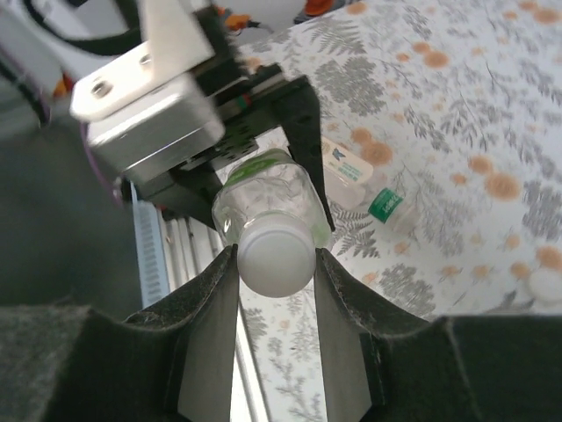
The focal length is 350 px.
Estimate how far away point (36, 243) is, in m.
0.566
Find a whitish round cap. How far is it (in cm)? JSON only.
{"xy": [276, 245], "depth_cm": 13.6}
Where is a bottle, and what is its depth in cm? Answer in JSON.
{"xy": [357, 188], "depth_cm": 44.0}
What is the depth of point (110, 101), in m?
0.115
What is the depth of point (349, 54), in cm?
63.6
